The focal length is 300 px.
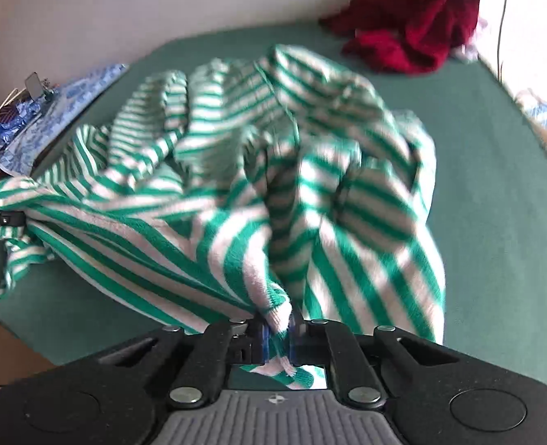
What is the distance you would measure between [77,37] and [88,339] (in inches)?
38.80

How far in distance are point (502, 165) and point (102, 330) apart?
0.416 metres

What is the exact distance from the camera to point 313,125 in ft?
1.039

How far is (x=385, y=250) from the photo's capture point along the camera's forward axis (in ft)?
0.591

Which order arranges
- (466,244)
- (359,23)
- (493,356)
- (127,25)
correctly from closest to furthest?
(493,356) → (466,244) → (359,23) → (127,25)

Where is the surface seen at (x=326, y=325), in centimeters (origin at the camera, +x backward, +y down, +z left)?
(-9.5, 3.3, -1.7)

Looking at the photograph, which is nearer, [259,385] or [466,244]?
[259,385]

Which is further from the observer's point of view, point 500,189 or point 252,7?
point 252,7

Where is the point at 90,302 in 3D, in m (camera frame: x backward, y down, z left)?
(-0.225, 0.067, 0.158)

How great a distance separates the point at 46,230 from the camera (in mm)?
215

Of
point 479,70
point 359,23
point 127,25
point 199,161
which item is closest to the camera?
point 199,161

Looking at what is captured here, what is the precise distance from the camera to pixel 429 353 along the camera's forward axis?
0.071 m

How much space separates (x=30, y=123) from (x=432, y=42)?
3.279 feet

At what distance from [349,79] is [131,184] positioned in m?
0.269

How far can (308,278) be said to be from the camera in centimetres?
17.7

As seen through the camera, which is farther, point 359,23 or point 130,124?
point 359,23

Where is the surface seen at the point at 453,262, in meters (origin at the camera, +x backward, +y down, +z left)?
(-0.200, 0.029, -0.134)

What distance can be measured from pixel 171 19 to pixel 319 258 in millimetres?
803

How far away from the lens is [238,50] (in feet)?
1.797

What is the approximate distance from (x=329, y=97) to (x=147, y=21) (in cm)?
67.5

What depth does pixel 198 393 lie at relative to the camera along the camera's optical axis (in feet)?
0.181

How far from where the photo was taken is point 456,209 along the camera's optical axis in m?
0.232

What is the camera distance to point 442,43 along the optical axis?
419 mm
